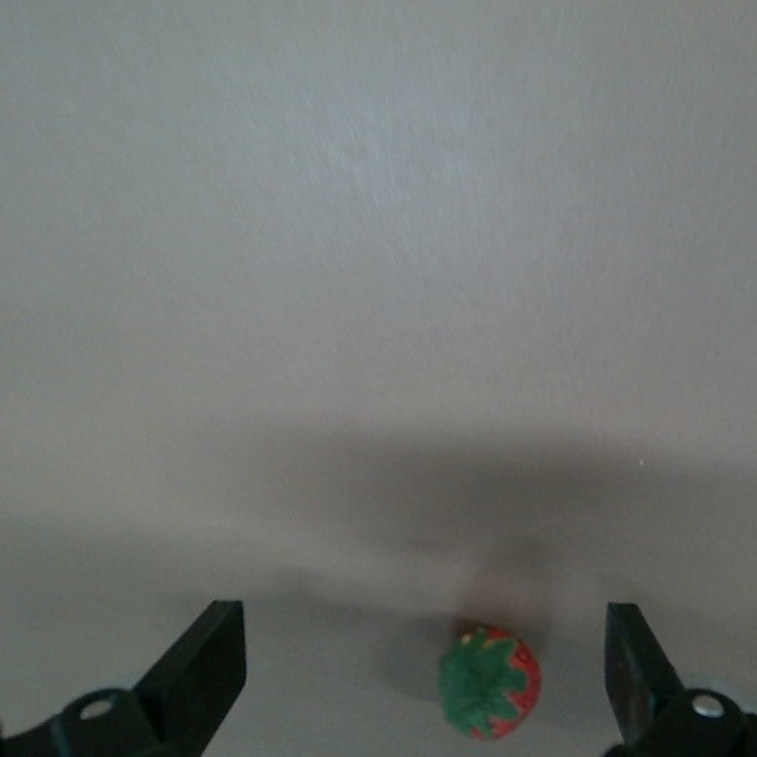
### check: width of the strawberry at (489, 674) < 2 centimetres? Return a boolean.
false

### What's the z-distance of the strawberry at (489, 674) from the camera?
The strawberry at (489, 674) has a depth from the camera of 17.7 centimetres.

